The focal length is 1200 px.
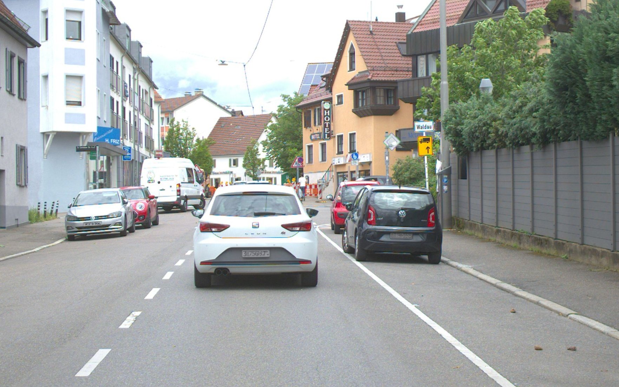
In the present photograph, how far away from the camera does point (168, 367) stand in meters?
9.90

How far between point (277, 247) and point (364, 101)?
2498 inches

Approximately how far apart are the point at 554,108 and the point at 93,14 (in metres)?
38.8

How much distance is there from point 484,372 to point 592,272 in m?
9.98

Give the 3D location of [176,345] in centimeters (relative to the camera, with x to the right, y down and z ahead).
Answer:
(-124, 141, 1124)

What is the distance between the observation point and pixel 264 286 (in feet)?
56.2

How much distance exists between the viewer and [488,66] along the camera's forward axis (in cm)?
3892

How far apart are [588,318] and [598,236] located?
6.87m

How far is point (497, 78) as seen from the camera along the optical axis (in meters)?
36.8

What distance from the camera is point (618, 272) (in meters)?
18.9

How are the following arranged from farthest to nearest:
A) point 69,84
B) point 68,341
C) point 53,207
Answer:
point 69,84
point 53,207
point 68,341

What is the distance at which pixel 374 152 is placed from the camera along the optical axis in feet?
253

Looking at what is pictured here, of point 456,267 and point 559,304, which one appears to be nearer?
point 559,304

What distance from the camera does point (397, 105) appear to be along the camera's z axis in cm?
7590

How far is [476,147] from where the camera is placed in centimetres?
3108

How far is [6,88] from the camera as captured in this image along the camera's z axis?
38844 mm

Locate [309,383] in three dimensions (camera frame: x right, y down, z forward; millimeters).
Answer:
(-3, 1436, 9163)

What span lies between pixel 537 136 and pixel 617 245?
4909mm

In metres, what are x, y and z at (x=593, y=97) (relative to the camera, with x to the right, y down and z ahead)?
(4.56, -1.53, 19.35)

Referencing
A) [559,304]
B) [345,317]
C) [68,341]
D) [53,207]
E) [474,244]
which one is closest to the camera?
[68,341]

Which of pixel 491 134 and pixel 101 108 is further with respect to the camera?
pixel 101 108

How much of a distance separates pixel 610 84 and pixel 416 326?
7348 mm

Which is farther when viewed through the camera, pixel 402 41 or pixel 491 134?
pixel 402 41
